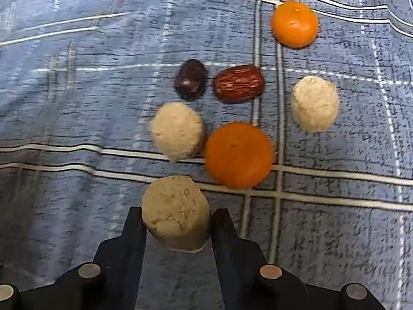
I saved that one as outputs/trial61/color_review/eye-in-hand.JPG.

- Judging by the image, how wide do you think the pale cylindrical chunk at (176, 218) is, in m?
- 0.03m
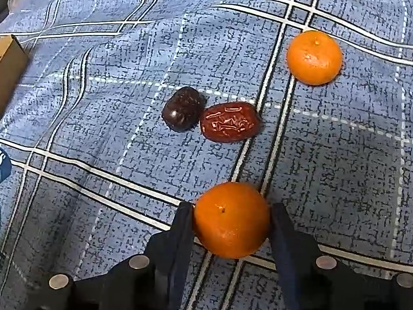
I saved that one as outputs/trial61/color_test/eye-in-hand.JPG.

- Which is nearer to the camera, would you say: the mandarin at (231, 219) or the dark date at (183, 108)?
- the mandarin
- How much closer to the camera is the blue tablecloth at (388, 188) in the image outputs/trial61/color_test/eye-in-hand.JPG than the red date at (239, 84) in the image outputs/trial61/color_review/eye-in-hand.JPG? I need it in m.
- 0.04m
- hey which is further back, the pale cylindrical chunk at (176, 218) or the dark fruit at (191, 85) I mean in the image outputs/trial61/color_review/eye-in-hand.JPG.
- the dark fruit
